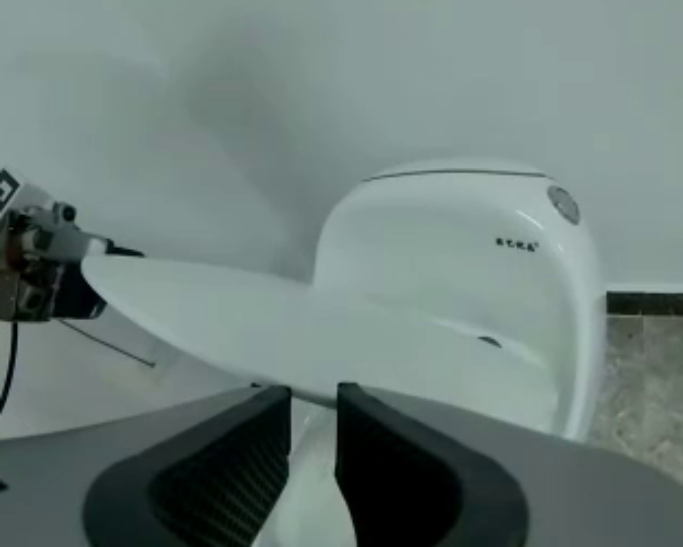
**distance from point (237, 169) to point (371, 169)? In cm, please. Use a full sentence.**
In the real scene, point (237, 169) and point (371, 169) are separated by 47.0 cm, point to point.

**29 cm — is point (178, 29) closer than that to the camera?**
No

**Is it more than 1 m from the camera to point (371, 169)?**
No

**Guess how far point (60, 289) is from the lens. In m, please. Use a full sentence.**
Point (60, 289) is at a depth of 0.281 m.

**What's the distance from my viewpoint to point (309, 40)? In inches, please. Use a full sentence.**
Point (309, 40) appears at a camera distance of 21.0 in.

